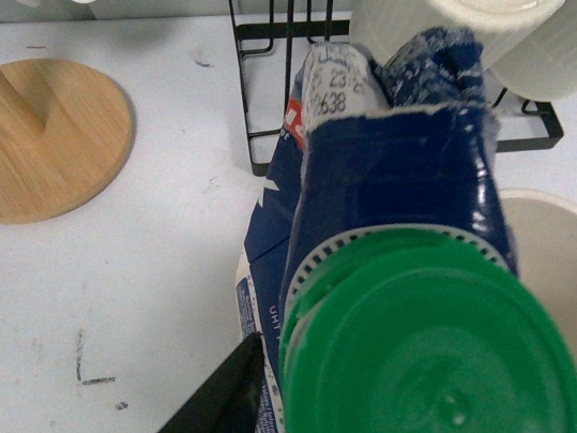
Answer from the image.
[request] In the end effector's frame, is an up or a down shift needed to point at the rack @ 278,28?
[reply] Up
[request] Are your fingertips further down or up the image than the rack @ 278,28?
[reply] Down
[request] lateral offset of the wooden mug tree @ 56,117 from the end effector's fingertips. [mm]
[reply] Left by 183 millimetres
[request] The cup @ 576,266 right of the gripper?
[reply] Yes
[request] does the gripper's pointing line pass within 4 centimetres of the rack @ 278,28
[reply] No
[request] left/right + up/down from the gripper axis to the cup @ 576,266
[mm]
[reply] Right by 114 millimetres, down by 41 millimetres
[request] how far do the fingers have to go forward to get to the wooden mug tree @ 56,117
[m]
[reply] 0.204 metres
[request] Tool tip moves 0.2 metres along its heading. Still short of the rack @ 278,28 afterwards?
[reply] Yes
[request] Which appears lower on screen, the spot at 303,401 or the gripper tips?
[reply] The spot at 303,401
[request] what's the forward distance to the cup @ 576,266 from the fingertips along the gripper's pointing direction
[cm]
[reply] 9.5 centimetres
